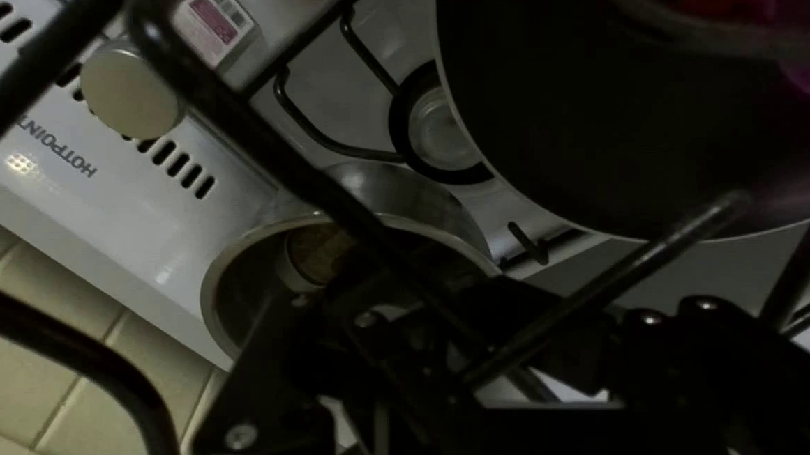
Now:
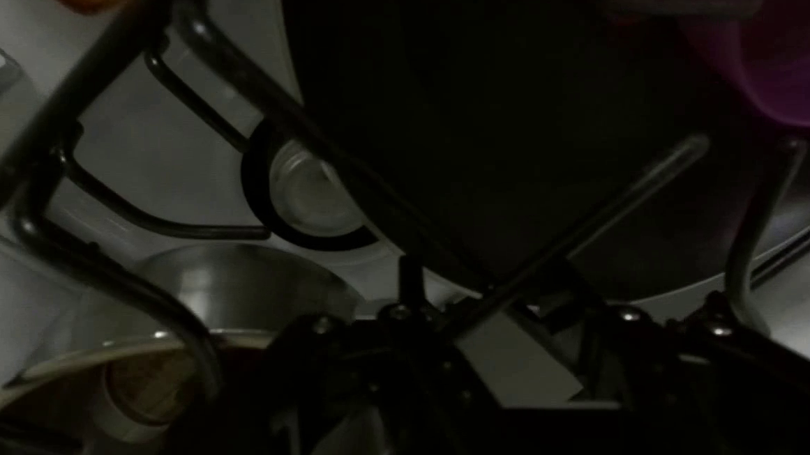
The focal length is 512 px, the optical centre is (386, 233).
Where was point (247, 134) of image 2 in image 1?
[399, 82]
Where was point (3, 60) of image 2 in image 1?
[252, 23]
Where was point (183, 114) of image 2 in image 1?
[355, 66]
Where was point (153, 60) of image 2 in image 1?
[345, 27]
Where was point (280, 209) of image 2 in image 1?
[414, 144]
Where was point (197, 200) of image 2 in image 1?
[355, 131]
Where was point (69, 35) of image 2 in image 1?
[292, 7]
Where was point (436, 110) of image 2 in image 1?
[539, 72]
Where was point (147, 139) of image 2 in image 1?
[329, 82]
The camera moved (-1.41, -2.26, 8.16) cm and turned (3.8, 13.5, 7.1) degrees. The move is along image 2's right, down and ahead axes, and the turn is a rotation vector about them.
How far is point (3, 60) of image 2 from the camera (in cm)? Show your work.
In image 1: (252, 23)
Lens distortion: small
With the camera's turn undone = (252, 23) rotated by (-3.8, -13.5, -7.1) degrees = (91, 70)
Parallax in x = 91 - 3 = 88 px
Pixels from centre = 91 - 386 = -295 px
Depth = (focal length * move right - pixels from centre * move ahead) / parallax = (512 * (-1.41) - (-295) * 8.16) / 88 = (-721.92 - (-2407.2)) / 88 = 1685.28 / 88 = 19.2 cm
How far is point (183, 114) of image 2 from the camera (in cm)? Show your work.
In image 1: (355, 66)
Lens distortion: small
With the camera's turn undone = (355, 66) rotated by (-3.8, -13.5, -7.1) degrees = (213, 109)
Parallax in x = 213 - 183 = 30 px
Pixels from centre = 213 - 386 = -173 px
Depth = (focal length * move right - pixels from centre * move ahead) / parallax = (512 * (-1.41) - (-173) * 8.16) / 30 = (-721.92 - (-1411.68)) / 30 = 689.76 / 30 = 23.0 cm
